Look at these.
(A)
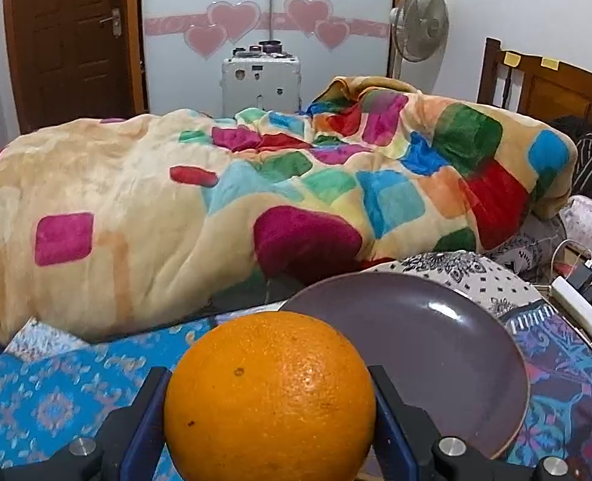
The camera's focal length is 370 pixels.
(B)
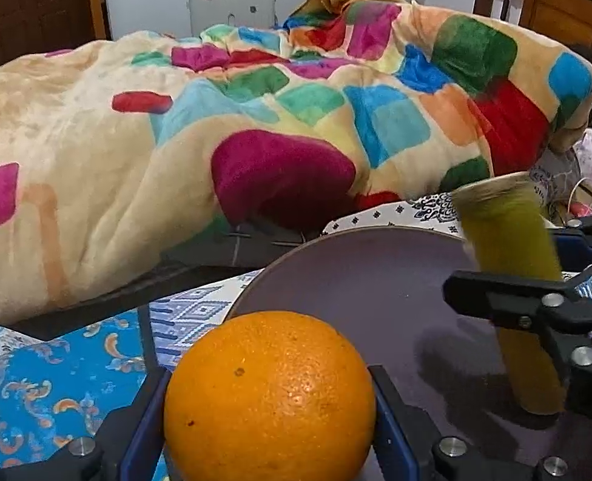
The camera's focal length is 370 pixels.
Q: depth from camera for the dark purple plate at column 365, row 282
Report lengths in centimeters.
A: The image puts the dark purple plate at column 365, row 282 at a depth of 20.1 centimetres.
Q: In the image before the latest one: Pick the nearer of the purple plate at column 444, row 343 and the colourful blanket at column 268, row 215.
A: Of the two, the purple plate at column 444, row 343 and the colourful blanket at column 268, row 215, the one nearest the camera is the purple plate.
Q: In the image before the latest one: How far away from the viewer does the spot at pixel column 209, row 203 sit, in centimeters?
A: The z-distance from the camera to the spot at pixel column 209, row 203 is 53.5 centimetres.
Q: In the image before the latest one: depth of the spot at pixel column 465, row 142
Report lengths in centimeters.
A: The spot at pixel column 465, row 142 has a depth from the camera of 70.2 centimetres.
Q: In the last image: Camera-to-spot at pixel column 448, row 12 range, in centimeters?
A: The camera's distance to the spot at pixel column 448, row 12 comes out to 58.2 centimetres.
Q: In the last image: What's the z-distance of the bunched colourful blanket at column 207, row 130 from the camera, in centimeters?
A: The bunched colourful blanket at column 207, row 130 lies at roughly 34.2 centimetres from the camera.
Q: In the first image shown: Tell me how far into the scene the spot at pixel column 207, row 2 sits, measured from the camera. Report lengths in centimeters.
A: From the lens, the spot at pixel column 207, row 2 is about 163.1 centimetres away.
